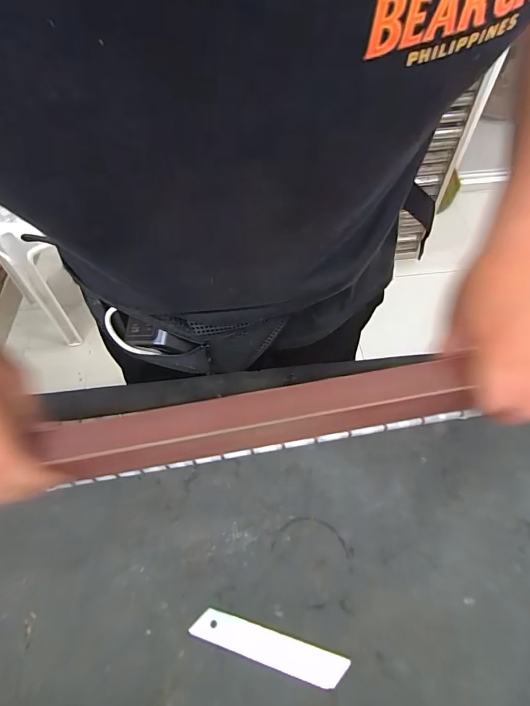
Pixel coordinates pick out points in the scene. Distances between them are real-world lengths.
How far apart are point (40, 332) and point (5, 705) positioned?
4.905ft

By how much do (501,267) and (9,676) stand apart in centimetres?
45.8

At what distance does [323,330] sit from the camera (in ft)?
1.436

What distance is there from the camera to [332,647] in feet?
0.815

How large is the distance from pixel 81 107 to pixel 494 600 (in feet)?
1.220

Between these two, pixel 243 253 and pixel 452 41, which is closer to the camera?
pixel 452 41

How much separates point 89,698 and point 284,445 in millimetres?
208

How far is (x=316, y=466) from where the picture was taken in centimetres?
31.7

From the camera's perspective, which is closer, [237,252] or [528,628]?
[237,252]

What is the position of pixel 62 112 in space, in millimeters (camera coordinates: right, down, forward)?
(-76, -91, 137)

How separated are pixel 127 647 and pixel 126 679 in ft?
0.056

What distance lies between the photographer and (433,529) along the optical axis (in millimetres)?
282

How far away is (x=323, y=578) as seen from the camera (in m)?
0.271

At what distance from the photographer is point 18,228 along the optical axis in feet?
3.397

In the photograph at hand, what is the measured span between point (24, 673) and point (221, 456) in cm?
19.1

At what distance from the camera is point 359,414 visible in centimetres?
29.0

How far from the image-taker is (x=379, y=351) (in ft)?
2.047

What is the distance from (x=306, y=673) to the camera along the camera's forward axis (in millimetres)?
242

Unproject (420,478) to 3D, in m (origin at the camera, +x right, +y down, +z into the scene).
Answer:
(0.131, 0.106, 0.307)

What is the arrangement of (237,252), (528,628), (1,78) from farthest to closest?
(528,628) → (237,252) → (1,78)

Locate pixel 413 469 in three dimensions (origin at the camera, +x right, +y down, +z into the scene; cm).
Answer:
(12.7, 10.0, 31.2)

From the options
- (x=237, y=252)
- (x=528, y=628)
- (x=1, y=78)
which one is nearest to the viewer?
(x=1, y=78)

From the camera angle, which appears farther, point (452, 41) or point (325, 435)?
point (325, 435)
